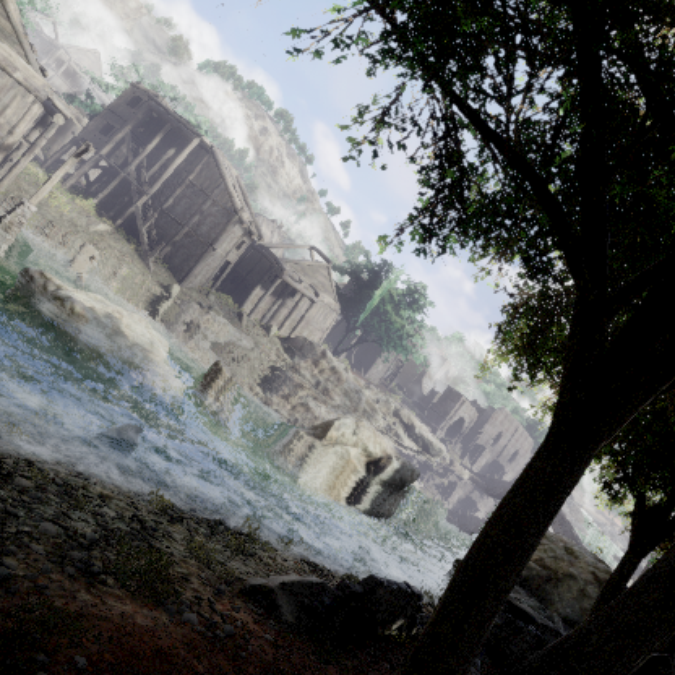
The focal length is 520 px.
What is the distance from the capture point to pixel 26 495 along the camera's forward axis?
7.26 metres

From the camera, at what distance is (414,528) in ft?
91.6

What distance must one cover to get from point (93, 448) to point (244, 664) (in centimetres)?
720

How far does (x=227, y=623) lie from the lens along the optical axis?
20.7 ft

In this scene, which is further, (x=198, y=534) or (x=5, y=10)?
(x=5, y=10)

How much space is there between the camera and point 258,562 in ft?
31.8

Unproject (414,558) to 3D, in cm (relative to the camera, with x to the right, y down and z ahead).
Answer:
(303, 839, 2011)

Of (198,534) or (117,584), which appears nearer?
(117,584)

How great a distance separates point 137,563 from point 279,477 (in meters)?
15.3

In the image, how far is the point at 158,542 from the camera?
801 centimetres

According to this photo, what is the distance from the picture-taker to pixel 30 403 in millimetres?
12129

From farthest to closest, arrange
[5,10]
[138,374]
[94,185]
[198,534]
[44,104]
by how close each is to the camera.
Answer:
1. [94,185]
2. [44,104]
3. [5,10]
4. [138,374]
5. [198,534]

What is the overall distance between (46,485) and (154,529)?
167cm

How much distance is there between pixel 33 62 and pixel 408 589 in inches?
980

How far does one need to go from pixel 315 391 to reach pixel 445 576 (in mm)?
23468

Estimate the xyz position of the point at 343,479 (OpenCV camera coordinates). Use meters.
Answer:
(0.37, 6.29, 23.65)

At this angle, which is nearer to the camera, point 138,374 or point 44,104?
point 138,374

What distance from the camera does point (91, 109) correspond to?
4348 cm

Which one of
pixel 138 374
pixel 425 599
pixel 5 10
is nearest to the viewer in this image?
pixel 425 599

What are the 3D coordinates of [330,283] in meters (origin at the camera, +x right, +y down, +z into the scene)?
(-0.49, -5.32, 50.14)

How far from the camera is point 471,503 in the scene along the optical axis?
53442 millimetres

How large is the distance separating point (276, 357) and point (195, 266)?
9.37m

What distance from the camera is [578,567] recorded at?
19062 mm
